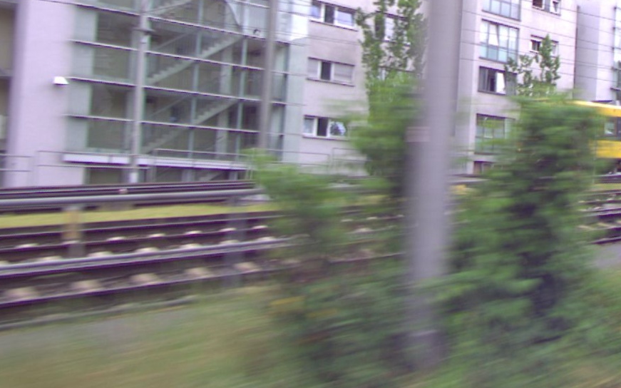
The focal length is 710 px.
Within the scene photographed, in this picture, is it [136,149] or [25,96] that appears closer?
[25,96]

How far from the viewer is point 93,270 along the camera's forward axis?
8957mm

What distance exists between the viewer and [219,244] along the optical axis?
6426 mm

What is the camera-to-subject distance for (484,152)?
5.14 m

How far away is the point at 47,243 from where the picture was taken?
12099 mm

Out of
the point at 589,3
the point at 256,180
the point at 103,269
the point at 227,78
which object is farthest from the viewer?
the point at 589,3

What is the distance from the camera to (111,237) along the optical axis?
489 inches

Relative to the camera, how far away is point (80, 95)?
28.5 meters

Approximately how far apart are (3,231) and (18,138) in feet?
53.3

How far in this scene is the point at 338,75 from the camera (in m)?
35.2

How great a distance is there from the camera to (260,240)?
11.6 metres

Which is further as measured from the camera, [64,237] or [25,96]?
[25,96]

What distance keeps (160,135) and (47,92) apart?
15.0 ft

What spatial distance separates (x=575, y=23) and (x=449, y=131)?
146ft

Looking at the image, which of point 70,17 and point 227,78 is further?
point 227,78

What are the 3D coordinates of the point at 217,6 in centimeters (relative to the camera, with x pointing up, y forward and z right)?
(866, 3453, -434)

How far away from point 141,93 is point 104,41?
13.3 ft

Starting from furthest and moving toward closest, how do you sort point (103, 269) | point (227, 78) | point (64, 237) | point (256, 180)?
point (227, 78)
point (64, 237)
point (103, 269)
point (256, 180)

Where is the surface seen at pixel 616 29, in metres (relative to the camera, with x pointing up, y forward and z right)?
(10.78, 45.30, 20.88)

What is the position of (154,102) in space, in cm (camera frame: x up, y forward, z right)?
(406, 3355, -690)

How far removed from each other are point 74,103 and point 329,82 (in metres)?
11.7

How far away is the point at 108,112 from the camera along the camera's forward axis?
32.5 meters

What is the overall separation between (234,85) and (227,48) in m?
2.69
